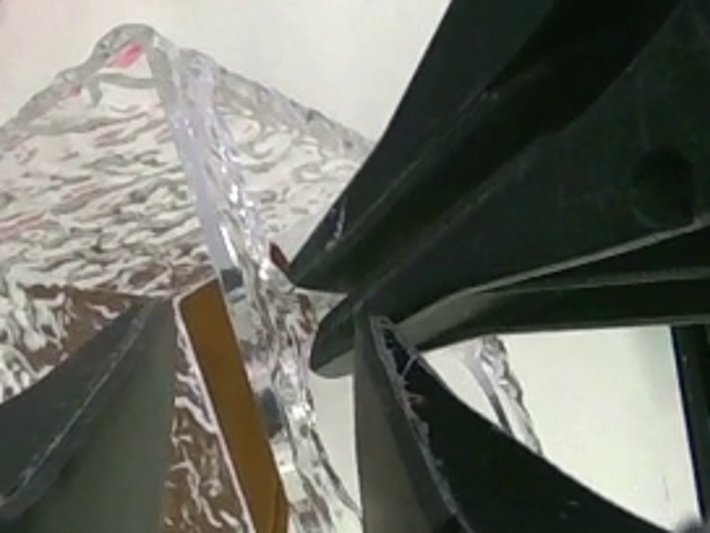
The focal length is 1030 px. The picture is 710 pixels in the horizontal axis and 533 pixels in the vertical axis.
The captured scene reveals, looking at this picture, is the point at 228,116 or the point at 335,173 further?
the point at 335,173

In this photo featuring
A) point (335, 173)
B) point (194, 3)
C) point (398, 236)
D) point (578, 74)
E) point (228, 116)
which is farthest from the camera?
point (194, 3)

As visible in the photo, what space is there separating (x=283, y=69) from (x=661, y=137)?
0.37m

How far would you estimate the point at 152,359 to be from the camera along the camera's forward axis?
0.13 meters

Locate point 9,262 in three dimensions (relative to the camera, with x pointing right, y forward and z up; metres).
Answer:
(-0.073, 0.212, 0.001)

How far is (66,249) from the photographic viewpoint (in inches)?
8.59

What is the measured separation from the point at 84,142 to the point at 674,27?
114mm

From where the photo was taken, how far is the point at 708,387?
1.524ft

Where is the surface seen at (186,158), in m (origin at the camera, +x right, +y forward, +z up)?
(-0.026, 0.157, 0.017)

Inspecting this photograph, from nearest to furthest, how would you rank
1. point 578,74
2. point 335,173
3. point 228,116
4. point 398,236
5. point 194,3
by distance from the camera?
point 578,74 < point 398,236 < point 228,116 < point 335,173 < point 194,3

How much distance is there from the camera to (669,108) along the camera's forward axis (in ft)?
0.34

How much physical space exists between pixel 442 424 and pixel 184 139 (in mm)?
76

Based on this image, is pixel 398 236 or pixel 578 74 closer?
pixel 578 74

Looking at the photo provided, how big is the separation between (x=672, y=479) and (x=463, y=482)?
1.277ft

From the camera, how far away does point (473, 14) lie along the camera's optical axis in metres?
0.13

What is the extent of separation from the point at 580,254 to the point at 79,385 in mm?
58

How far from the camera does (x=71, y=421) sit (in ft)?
0.32

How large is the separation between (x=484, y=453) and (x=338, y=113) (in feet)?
1.25

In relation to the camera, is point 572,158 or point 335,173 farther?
point 335,173

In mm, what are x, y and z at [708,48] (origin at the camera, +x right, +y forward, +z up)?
(33, 97, 20)

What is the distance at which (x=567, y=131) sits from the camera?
0.392ft

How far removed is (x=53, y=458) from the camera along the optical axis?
8.7 centimetres

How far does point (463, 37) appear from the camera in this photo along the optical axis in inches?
5.17
